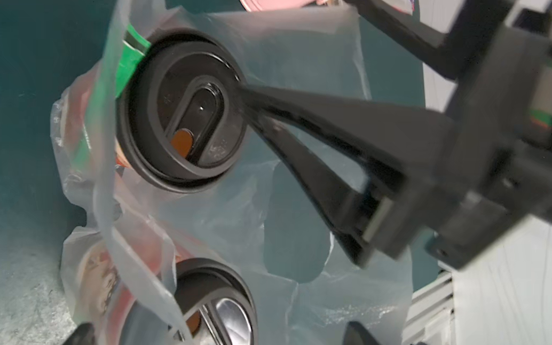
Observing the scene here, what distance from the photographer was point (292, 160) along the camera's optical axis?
0.160 meters

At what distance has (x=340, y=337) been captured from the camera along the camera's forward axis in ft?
1.697

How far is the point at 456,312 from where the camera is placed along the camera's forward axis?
0.791 metres

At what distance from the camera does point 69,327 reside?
0.305 metres

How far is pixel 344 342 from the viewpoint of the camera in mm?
107

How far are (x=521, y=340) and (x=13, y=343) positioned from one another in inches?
30.81

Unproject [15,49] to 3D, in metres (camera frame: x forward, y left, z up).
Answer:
(0.264, 0.219, 0.096)

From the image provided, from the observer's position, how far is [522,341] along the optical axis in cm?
71.6

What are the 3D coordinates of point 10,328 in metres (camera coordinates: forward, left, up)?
(0.273, 0.219, -0.121)

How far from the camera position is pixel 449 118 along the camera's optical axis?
0.120 m

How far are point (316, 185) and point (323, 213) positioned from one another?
0.012 metres

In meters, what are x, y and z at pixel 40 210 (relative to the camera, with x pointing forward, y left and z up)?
(0.284, 0.204, -0.031)

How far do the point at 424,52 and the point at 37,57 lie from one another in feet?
0.963

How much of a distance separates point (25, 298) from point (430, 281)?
680 mm

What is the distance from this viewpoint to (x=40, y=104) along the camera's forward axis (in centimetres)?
28.0

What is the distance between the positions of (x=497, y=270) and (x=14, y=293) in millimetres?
758

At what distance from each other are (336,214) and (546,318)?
0.706 meters

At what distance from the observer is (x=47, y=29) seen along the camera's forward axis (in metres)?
0.280
